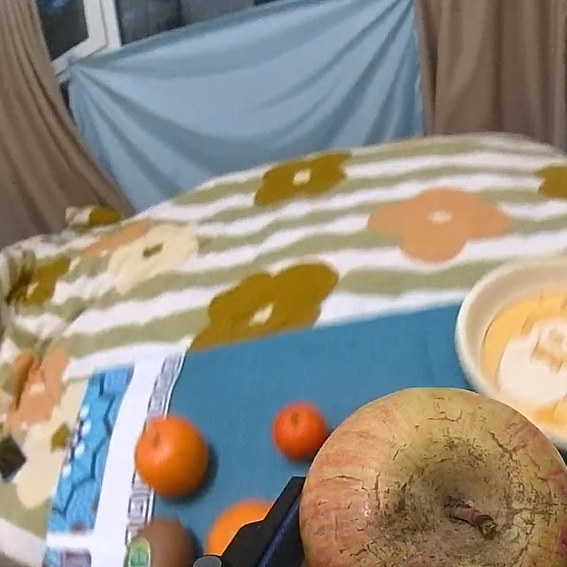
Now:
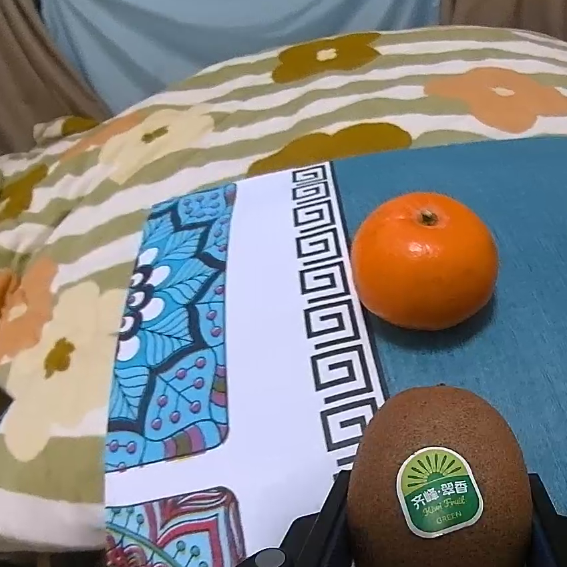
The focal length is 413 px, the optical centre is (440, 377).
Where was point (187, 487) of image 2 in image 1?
[76, 548]
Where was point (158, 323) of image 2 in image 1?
[80, 459]
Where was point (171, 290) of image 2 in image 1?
[88, 440]
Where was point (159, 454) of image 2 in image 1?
[68, 530]
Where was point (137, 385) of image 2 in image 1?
[67, 490]
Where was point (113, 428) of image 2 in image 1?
[54, 509]
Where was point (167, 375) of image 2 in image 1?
[78, 489]
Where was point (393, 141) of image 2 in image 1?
[320, 282]
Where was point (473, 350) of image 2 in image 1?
[191, 510]
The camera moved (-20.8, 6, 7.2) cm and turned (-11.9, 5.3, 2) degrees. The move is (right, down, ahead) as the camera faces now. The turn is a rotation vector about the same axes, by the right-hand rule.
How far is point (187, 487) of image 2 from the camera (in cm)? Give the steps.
Same point in image 1: (76, 548)
Lens distortion: too large to triangulate
Estimated depth ≈ 13.3 cm
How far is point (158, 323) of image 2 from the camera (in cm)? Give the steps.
Same point in image 1: (80, 459)
Lens distortion: too large to triangulate
Estimated depth ≈ 16.7 cm
